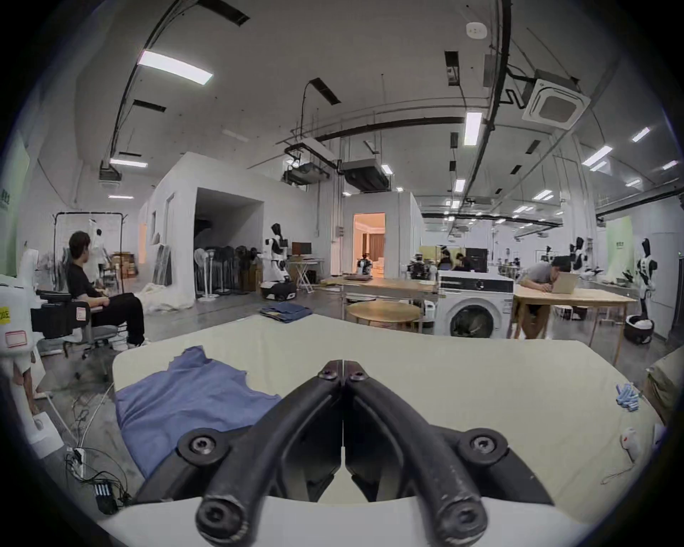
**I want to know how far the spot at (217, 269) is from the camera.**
approx. 14.4 feet

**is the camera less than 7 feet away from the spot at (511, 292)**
yes

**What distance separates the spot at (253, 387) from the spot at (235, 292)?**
approx. 15.0 feet

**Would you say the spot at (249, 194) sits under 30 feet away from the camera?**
yes

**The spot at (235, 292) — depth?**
approx. 14.6 feet

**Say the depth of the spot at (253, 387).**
approx. 1.6 feet

